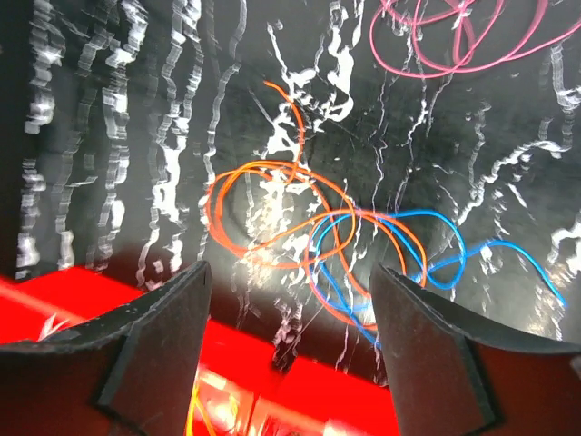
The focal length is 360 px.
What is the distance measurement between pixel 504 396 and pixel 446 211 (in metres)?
0.217

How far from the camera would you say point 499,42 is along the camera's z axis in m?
0.231

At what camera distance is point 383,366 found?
286 millimetres

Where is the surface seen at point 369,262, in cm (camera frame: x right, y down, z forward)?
(5.8, 3.2, 27.7)

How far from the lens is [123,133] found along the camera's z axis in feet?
1.051

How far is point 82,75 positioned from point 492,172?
35.5 centimetres

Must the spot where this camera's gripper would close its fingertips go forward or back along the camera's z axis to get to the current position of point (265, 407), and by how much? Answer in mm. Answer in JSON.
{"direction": "forward", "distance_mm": 81}

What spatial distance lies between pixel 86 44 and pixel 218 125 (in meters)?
0.150

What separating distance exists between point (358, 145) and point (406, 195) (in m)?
0.051

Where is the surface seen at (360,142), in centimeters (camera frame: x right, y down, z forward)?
(5.0, -5.9, 26.5)

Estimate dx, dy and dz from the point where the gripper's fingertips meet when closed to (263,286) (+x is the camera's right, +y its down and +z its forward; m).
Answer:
(-0.024, 0.036, 0.156)

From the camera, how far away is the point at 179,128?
0.304 m

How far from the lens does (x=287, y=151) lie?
0.923 feet

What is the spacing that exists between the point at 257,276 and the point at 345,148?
129 millimetres

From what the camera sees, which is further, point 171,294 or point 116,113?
point 116,113

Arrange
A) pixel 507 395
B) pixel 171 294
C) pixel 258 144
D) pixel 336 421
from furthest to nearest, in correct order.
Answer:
pixel 258 144
pixel 336 421
pixel 171 294
pixel 507 395

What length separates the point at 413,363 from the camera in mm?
93

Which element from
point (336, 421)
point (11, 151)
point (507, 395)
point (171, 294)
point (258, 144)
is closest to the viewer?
point (507, 395)

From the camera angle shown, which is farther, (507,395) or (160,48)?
(160,48)

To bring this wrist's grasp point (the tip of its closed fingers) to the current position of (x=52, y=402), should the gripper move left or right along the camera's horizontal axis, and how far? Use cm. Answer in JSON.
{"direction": "left", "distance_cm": 3.6}

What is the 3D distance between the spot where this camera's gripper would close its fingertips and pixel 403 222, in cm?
14.4

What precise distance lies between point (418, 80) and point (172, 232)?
0.777ft

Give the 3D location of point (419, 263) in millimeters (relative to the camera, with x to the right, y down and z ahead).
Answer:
(94, 31, 267)

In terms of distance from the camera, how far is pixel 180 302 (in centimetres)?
10.5

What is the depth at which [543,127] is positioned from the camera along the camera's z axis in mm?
232

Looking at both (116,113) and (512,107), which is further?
(116,113)

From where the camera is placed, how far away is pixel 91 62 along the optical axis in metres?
0.318
